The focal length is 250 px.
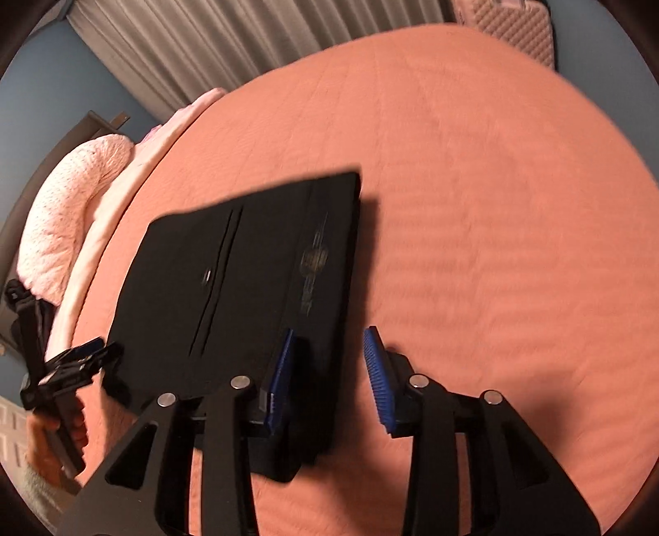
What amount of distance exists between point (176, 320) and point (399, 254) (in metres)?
0.18

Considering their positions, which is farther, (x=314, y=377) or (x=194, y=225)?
(x=194, y=225)

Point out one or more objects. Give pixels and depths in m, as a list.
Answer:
- pants [231,288]: 0.170 m

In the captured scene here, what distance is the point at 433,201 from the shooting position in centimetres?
17.0

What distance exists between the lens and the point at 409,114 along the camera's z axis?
0.786 feet

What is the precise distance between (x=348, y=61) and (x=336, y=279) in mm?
604

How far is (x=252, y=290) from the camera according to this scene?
0.530ft

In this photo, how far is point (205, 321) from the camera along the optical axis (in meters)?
0.17

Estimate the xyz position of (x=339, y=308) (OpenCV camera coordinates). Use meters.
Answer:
(0.006, 0.021, 0.134)

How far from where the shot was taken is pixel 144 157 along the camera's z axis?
2.223 feet

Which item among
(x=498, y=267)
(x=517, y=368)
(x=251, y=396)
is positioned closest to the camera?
(x=251, y=396)

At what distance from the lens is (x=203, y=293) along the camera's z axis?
0.18m

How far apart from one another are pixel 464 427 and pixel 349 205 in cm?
14.0

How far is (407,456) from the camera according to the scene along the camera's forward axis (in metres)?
0.10

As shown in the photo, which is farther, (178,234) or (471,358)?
(178,234)

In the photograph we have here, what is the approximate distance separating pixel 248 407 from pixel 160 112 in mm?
2124

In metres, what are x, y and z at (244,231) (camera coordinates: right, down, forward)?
(-0.067, -0.029, 0.190)

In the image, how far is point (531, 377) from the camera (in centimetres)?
9.1
